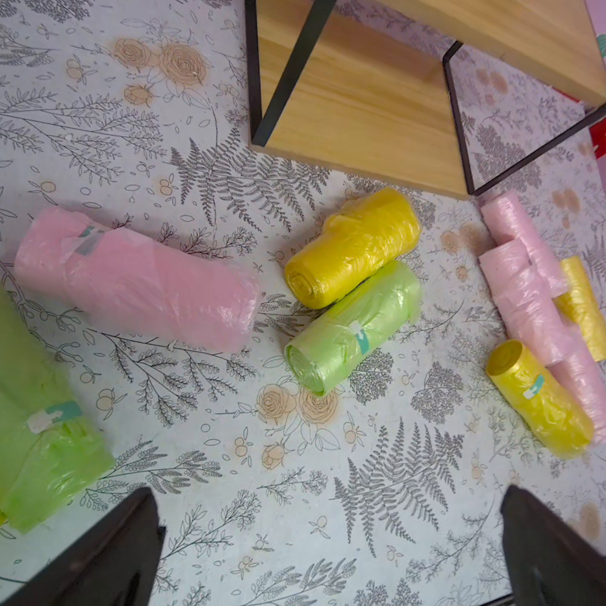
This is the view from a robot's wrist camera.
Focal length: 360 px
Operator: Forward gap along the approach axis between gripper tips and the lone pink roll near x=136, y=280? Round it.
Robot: ~0.14 metres.
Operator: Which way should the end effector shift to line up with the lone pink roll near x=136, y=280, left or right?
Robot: Left.
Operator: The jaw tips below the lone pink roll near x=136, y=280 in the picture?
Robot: Yes.
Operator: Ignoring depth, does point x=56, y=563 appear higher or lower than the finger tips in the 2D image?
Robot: Lower.
